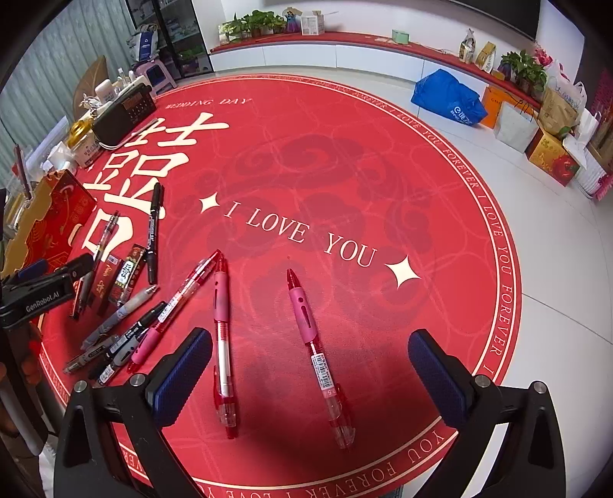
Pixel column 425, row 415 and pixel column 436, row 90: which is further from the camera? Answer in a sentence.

Between pixel column 425, row 415 and pixel column 436, row 90, the more distant from the lens is pixel column 436, row 90.

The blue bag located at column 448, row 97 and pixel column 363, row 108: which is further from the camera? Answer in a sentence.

Between the blue bag located at column 448, row 97 and pixel column 363, row 108, the more distant from the lens is the blue bag located at column 448, row 97.

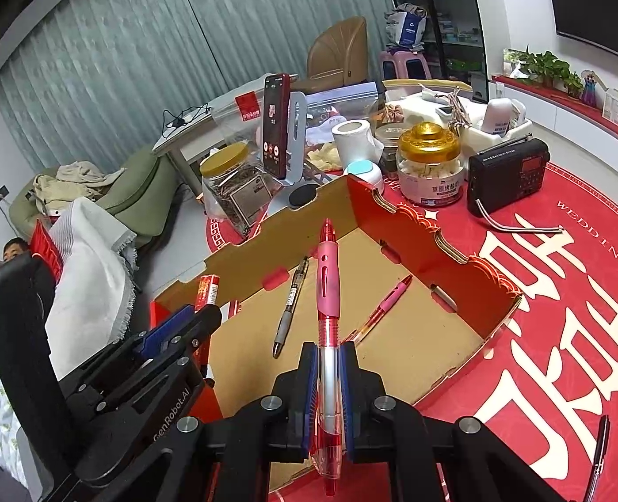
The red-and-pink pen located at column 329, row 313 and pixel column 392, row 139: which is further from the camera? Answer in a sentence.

Between the red-and-pink pen located at column 329, row 313 and pixel column 392, row 139, the more distant from the lens is pixel column 392, row 139.

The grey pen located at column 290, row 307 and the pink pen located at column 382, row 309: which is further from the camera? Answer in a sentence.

Between the grey pen located at column 290, row 307 and the pink pen located at column 382, row 309, the more distant from the lens is the grey pen.

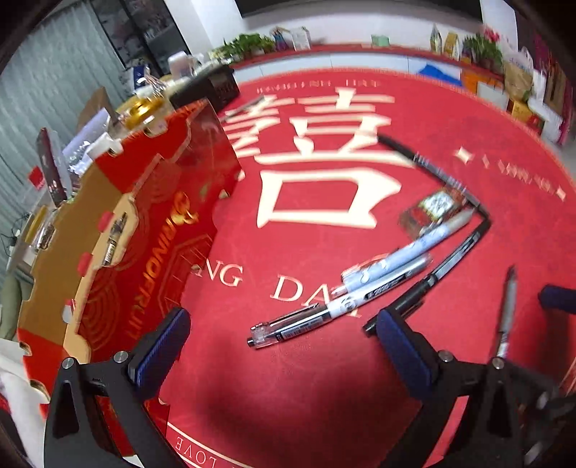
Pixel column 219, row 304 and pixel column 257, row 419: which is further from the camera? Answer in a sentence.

Between pixel column 219, row 304 and pixel column 257, row 419, the more distant from the lens is pixel column 219, row 304.

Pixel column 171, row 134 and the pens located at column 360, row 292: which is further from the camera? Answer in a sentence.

Between pixel column 171, row 134 and the pens located at column 360, row 292, the more distant from the lens is pixel column 171, row 134.

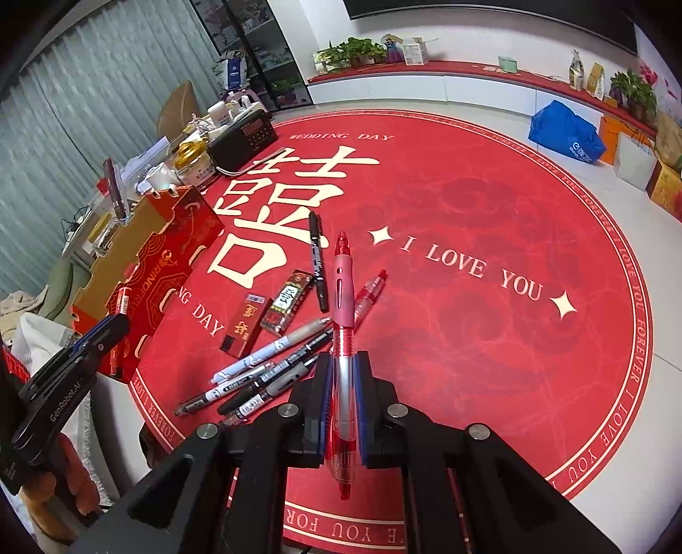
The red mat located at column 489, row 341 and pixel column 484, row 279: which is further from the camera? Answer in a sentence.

Between the red mat located at column 489, row 341 and pixel column 484, row 279, the more distant from the lens is pixel column 484, row 279.

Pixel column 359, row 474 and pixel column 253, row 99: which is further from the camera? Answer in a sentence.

Between pixel column 359, row 474 and pixel column 253, row 99, the more distant from the lens is pixel column 253, row 99.

